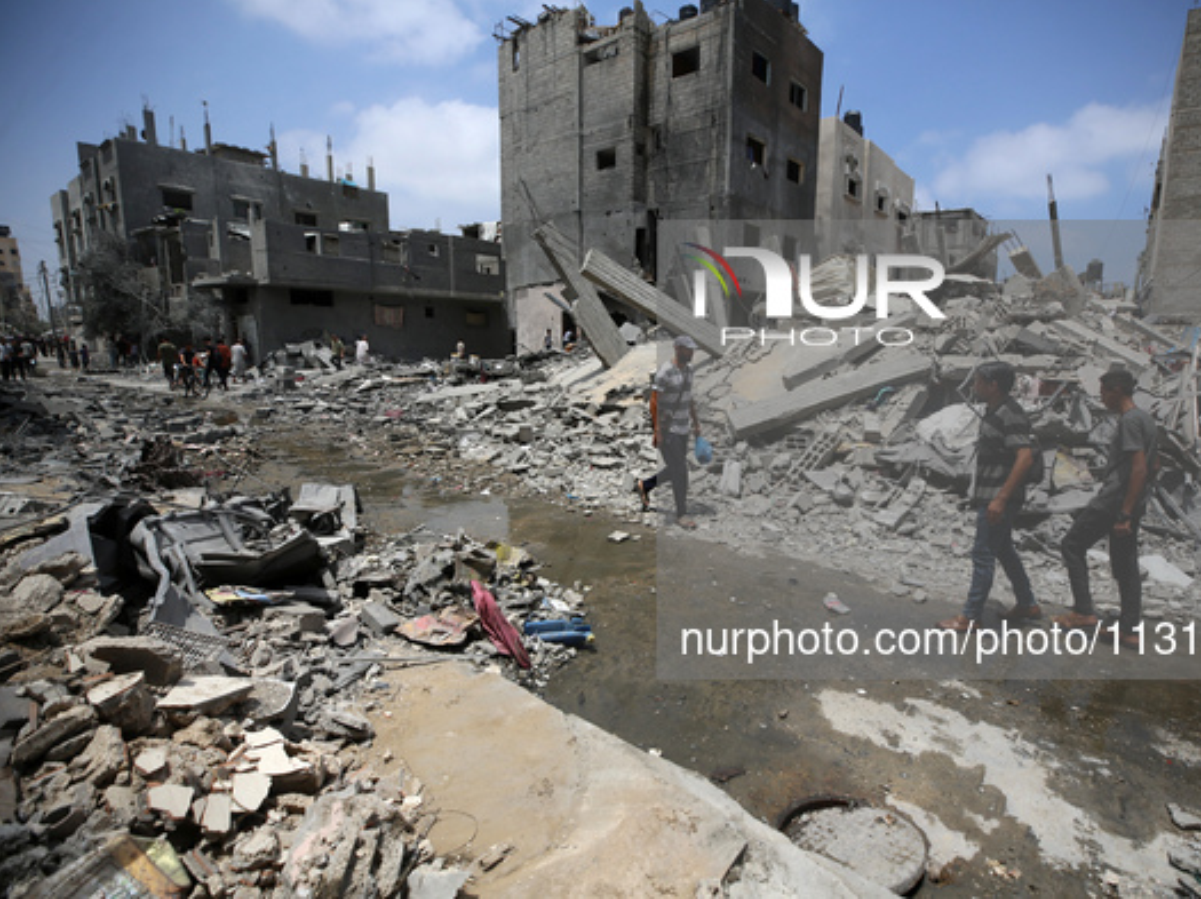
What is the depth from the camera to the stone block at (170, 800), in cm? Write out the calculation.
Opposite edges: (145, 802), (192, 802)
Actual span across the view ≈ 14.4 cm
Span in pixels = 192 - 145 = 47 px
Focal length ≈ 600 px
Distance = focal length * actual span / span in pixels = 600 * 14.4 / 47 = 183.8 cm
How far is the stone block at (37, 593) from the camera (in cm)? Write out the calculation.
Opposite edges: (10, 593), (63, 593)
Actual span across the view ≈ 26.1 cm
Span in pixels = 63 - 10 = 53 px
Distance = focal length * actual span / span in pixels = 600 * 26.1 / 53 = 295.5 cm
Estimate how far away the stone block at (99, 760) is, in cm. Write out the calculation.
Opposite edges: (117, 727), (77, 781)
Actual span across the view ≈ 21.7 cm
Span in pixels = sqrt((117 - 77)^2 + (781 - 727)^2) = 67 px
Distance = focal length * actual span / span in pixels = 600 * 21.7 / 67 = 194.3 cm
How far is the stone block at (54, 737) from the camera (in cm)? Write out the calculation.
Opposite edges: (11, 762), (93, 709)
Actual span across the view ≈ 31.5 cm
Span in pixels = sqrt((93 - 11)^2 + (762 - 709)^2) = 98 px
Distance = focal length * actual span / span in pixels = 600 * 31.5 / 98 = 192.9 cm
